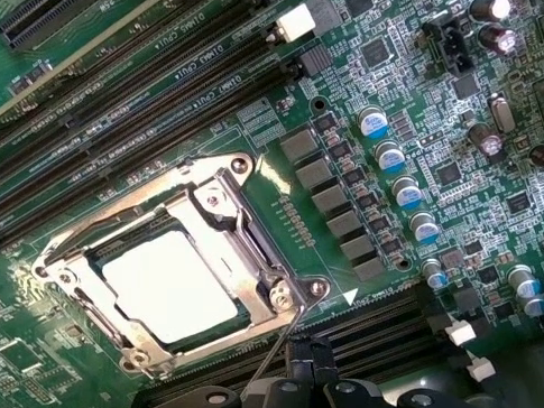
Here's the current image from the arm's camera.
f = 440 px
Question: Is a socket in the frame? Answer yes or no.
Answer: Yes

Question: Looking at this photo, would you say pixel column 269, row 39 is nearer to the camera than pixel column 414, row 317? Answer yes or no.
Answer: Yes

Question: Depth to the green motherboard at column 454, row 183, please.
Answer: About 143mm

Question: So is pixel column 97, row 193 further from the camera than 72mm, would you say? Answer yes or no.
Answer: Yes

Question: Estimate the distance between the camera and the cpu.
Answer: About 161mm

